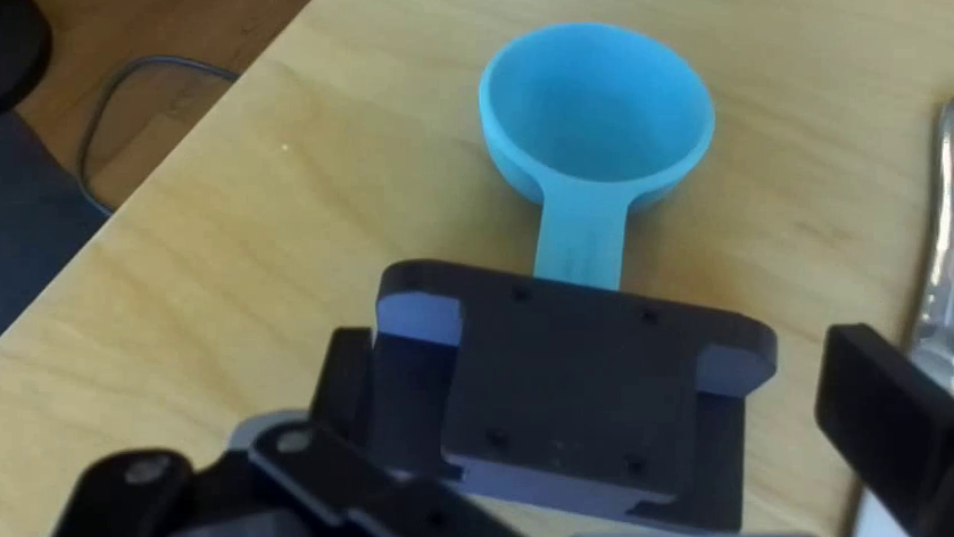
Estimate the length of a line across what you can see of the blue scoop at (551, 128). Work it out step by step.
Real span ≈ 6.0 cm
Endpoints: (480, 82), (653, 195)
Span in pixels = sqrt((653 - 480)^2 + (195 - 82)^2) = 207 px
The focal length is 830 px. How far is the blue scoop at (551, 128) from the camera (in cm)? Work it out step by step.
Depth = focal length * real span / span in pixels = 830 * 6.0 / 207 = 24.1 cm
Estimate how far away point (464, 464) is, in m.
0.179
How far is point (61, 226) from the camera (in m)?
1.133
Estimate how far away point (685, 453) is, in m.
0.176
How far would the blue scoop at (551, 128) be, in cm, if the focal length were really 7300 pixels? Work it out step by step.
Depth = focal length * real span / span in pixels = 7300 * 6.0 / 207 = 211.6 cm
